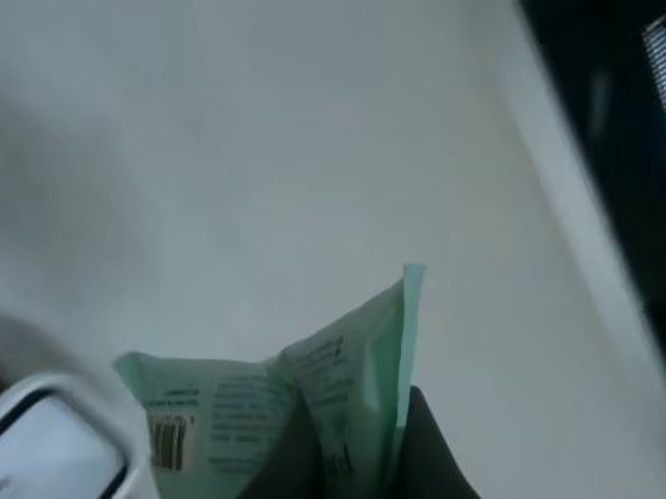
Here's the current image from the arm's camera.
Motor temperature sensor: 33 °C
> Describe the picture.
A pale green printed packet is at the dark gripper fingers in front of a blurry grey-white surface, with a white-rimmed object at the lower left and a dark area at the upper right.
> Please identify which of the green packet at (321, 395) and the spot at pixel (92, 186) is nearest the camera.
The closer one is the green packet at (321, 395).
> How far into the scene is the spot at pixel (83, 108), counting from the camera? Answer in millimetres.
Its depth is about 247 millimetres.
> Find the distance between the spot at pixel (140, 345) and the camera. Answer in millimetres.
Estimated at 299 millimetres.
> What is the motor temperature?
The motor temperature is 33 °C.
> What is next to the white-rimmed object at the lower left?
A pale green packet is next to it.
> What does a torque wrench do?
It tightens a fastener to a chosen torque.
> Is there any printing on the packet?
Yes, the packet has printed text on it.
